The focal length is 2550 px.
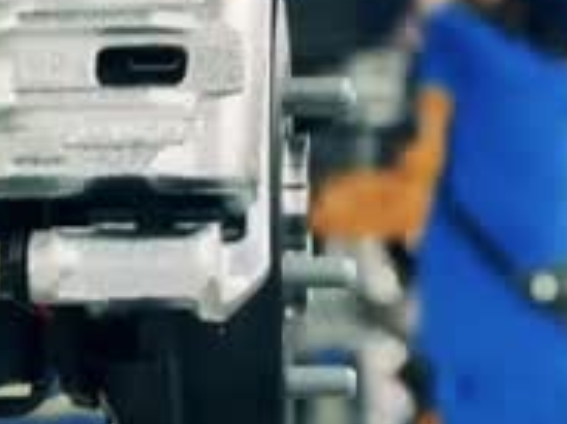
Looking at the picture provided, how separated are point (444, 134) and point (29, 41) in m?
3.28

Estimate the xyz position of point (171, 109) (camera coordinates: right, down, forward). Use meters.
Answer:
(-0.06, -0.05, 1.26)

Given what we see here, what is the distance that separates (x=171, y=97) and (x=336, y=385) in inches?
14.9

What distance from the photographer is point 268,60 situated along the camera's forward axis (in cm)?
131

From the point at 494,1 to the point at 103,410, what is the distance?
3.11 meters

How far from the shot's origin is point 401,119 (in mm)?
4857

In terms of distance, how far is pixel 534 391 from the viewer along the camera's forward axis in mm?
4428

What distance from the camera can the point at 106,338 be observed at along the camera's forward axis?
1.43 m

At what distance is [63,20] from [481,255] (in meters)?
3.20

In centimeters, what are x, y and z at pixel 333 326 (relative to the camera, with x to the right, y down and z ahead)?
(9, 22, 482)

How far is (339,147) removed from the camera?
4.76 m

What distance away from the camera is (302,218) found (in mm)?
1477

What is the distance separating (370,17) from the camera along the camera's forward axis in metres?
3.68

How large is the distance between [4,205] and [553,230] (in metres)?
3.18

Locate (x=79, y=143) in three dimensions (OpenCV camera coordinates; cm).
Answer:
(-10, -3, 127)

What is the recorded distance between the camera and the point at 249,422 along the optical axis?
1.45 meters

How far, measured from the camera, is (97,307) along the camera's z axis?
1.35 m

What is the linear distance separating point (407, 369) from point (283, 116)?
3.16 m
